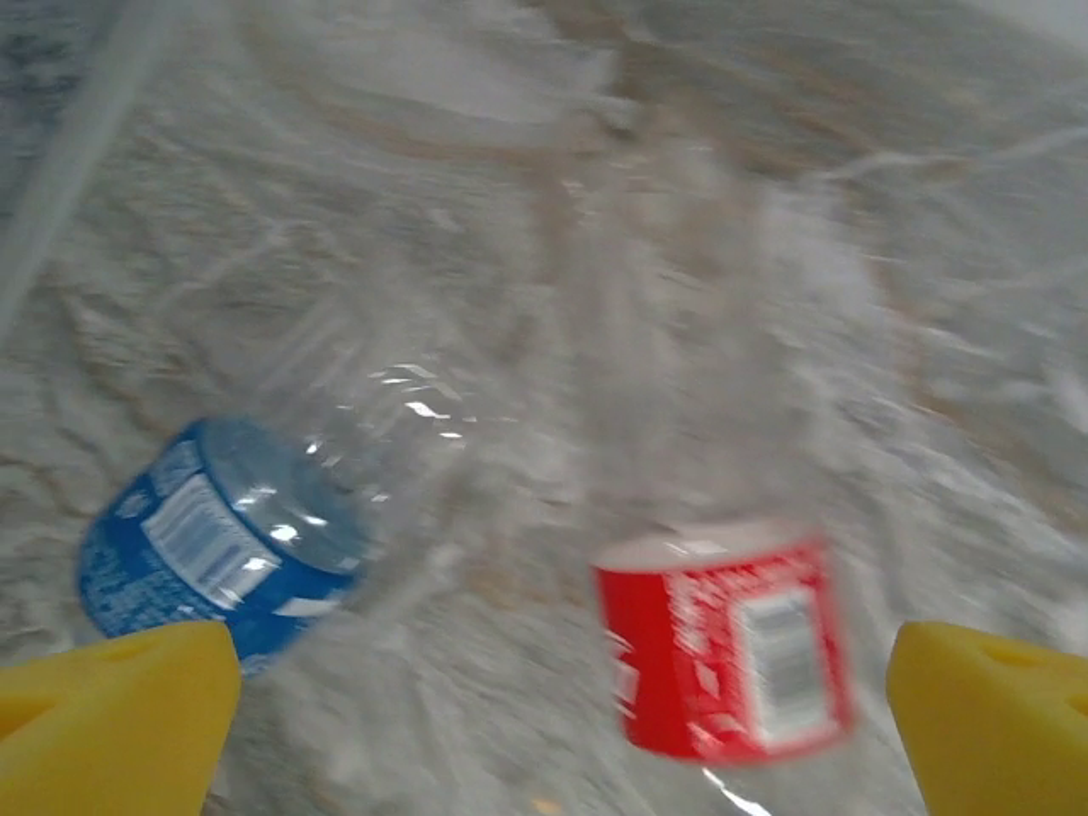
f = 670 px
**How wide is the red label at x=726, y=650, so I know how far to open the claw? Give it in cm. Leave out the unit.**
5.4

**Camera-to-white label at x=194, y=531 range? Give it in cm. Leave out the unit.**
16.7

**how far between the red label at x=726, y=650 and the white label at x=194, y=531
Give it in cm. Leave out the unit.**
13.3

